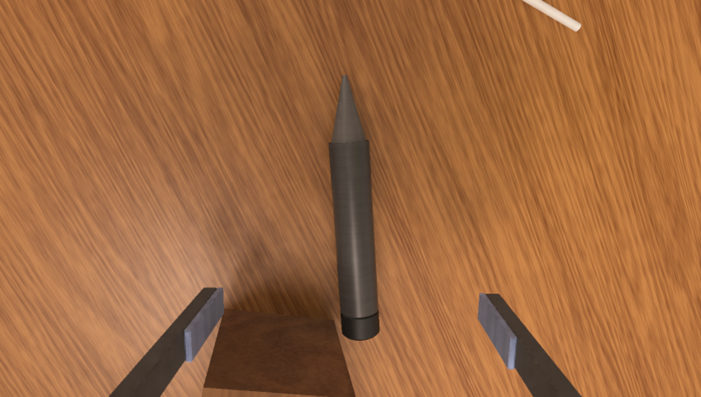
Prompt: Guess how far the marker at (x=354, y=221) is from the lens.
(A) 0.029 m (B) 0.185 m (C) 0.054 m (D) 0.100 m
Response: B

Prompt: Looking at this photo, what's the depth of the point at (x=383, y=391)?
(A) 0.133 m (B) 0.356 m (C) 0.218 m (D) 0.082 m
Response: C

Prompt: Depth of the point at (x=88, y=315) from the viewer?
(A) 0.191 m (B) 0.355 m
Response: A

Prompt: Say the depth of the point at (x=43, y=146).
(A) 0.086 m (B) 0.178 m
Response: B

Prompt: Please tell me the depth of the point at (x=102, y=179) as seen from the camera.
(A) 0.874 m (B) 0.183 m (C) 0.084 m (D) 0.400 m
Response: B

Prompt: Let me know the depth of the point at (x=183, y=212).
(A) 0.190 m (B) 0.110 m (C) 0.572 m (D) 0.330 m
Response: A

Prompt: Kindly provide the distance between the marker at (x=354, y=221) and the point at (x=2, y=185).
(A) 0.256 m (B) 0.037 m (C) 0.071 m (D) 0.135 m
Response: D

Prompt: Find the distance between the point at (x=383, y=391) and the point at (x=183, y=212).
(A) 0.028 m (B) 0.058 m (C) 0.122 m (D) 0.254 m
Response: C

